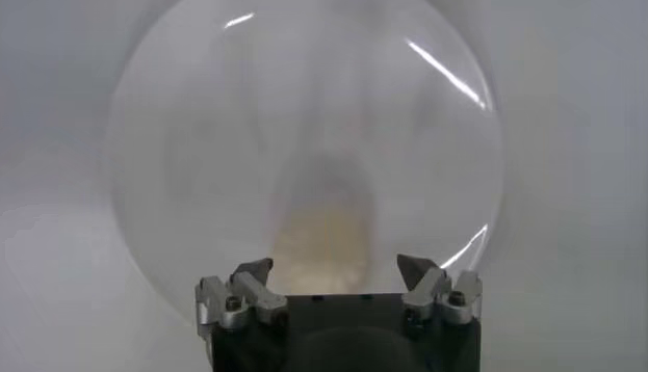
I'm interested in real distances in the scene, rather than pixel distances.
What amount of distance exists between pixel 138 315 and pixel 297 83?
23.2 cm

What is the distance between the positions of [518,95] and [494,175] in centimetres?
7.7

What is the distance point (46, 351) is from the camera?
27.5 centimetres

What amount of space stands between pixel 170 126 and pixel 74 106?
8.1 centimetres

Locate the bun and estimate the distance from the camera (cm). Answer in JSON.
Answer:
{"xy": [319, 238], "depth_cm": 29.3}

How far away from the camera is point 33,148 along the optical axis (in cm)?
27.7

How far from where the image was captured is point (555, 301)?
0.310 meters

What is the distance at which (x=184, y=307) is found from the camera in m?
0.281

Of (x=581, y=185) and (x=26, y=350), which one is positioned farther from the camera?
(x=581, y=185)

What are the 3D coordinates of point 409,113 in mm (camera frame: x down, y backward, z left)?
(-63, -299, -74)

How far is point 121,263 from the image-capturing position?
28.0cm

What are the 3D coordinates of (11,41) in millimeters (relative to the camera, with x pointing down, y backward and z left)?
(-115, -276, 247)

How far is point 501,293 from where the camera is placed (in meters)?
0.306

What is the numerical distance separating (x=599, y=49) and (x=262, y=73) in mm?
310

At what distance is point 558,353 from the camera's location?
310 millimetres

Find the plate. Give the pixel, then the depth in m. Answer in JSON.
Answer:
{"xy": [178, 180], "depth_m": 0.280}

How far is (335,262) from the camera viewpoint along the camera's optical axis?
29.3 centimetres

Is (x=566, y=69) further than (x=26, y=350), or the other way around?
(x=566, y=69)

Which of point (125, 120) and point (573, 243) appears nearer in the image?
point (125, 120)
